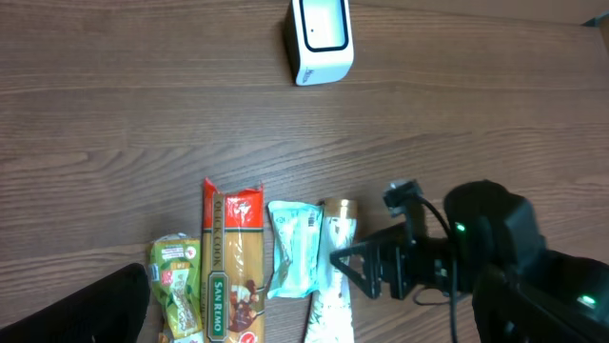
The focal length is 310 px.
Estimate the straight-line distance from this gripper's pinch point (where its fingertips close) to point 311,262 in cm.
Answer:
34.0

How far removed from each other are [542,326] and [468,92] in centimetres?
64.2

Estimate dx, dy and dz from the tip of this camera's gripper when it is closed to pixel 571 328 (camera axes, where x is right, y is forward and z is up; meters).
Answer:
(0.055, -0.033, 0.002)

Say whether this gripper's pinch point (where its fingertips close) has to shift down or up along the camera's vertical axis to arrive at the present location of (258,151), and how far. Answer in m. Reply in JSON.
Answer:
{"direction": "up", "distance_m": 0.065}

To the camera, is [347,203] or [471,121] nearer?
[347,203]

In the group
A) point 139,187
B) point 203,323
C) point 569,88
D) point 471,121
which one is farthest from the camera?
point 569,88

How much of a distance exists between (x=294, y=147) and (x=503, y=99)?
1.551 ft

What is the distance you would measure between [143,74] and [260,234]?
0.282m

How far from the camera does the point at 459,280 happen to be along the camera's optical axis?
0.320m

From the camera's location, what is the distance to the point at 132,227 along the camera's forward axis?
0.395 metres

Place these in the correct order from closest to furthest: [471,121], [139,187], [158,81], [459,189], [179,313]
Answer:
1. [459,189]
2. [179,313]
3. [139,187]
4. [158,81]
5. [471,121]

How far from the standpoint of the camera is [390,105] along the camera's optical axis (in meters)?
0.551

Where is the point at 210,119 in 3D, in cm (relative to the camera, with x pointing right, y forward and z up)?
(-13.9, 45.3, 7.7)

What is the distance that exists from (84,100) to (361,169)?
0.410 metres

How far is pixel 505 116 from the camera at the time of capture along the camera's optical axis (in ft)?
2.068

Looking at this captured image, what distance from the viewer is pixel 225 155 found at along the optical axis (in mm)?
448

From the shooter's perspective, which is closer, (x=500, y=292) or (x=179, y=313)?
(x=500, y=292)

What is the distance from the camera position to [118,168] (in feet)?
1.326

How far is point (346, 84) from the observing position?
0.534 meters

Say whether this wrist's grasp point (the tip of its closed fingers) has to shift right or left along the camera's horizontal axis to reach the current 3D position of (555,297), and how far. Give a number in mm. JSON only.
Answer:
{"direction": "right", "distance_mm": 210}

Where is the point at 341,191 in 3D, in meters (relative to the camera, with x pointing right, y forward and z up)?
(0.056, 0.490, -0.031)

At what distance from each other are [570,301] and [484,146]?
407 millimetres

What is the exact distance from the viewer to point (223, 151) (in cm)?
44.9

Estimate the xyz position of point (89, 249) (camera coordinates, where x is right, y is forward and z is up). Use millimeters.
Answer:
(-266, 377, -95)

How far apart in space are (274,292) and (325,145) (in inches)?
9.18

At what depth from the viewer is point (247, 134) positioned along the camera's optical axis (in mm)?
464

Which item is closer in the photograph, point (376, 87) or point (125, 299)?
point (125, 299)
